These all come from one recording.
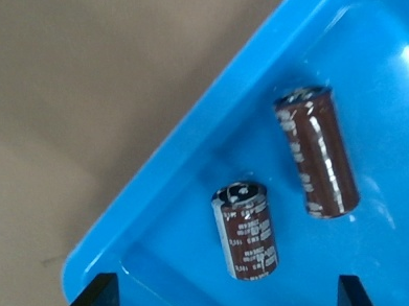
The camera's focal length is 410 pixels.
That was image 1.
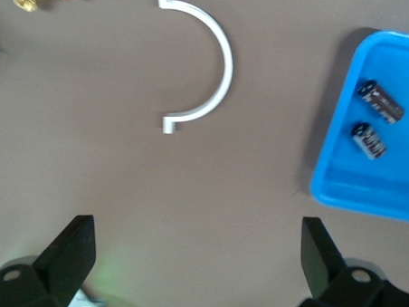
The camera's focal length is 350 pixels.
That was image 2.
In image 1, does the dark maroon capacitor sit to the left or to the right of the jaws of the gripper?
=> right
